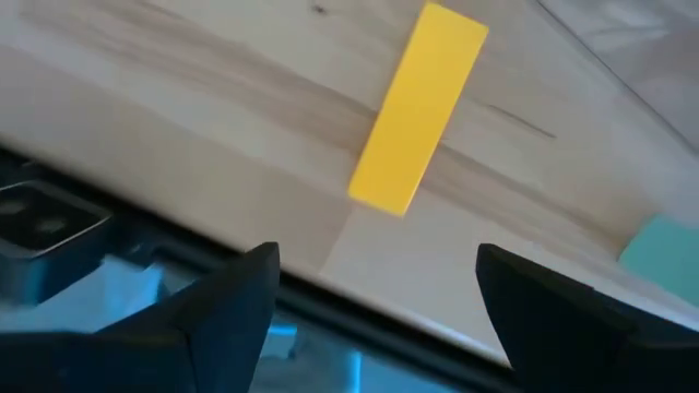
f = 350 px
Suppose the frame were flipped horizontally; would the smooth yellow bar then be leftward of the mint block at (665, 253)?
No
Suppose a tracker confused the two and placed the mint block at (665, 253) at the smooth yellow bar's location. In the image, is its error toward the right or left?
Left
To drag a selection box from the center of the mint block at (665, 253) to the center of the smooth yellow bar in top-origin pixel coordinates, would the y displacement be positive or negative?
Negative
